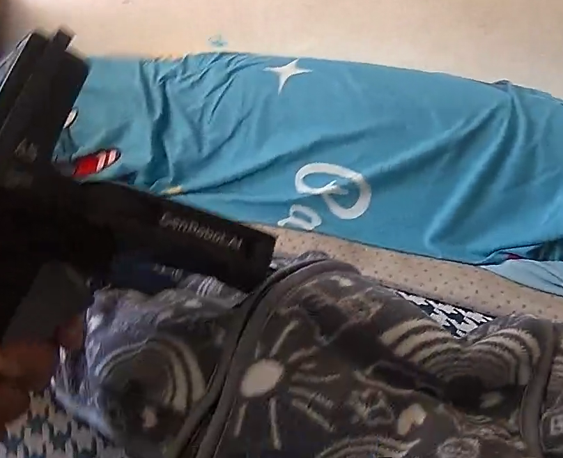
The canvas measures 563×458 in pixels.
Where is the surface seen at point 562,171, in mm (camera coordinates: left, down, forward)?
(-223, -56, 377)

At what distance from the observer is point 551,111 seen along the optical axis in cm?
38.9

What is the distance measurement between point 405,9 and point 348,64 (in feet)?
0.302

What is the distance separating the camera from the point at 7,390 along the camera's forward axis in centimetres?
18.4

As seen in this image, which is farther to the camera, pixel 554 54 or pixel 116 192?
pixel 554 54

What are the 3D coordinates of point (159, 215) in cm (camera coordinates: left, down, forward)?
(4.7, -0.6, 20.0)

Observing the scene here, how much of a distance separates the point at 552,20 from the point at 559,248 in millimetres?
227

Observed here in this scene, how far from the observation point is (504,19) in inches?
17.59

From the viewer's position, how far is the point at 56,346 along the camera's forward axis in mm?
210

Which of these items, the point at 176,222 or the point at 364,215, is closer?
the point at 176,222

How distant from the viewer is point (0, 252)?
7.18 inches

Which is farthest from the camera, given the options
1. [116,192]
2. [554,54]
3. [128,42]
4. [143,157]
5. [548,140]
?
[128,42]

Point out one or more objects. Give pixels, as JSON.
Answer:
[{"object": "garment", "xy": [411, 371]}]

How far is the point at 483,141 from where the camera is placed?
16.07 inches

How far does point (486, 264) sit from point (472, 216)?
42mm

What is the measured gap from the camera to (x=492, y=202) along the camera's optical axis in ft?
1.331

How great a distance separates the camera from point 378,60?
524mm
